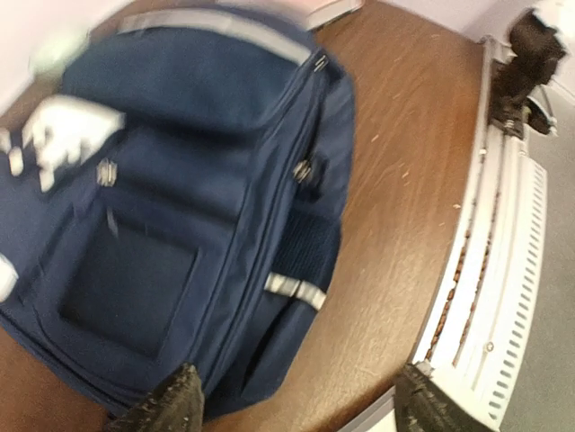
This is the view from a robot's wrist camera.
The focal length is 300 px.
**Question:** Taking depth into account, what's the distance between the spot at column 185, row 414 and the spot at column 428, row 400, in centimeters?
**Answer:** 7.4

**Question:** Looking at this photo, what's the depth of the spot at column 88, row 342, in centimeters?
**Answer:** 15.6

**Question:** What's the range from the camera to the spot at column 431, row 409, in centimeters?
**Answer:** 6.6

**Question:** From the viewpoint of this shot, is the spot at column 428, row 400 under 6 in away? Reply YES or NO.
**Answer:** YES

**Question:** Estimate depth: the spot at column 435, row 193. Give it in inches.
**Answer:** 12.1

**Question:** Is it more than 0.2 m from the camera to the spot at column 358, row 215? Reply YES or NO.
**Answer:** YES

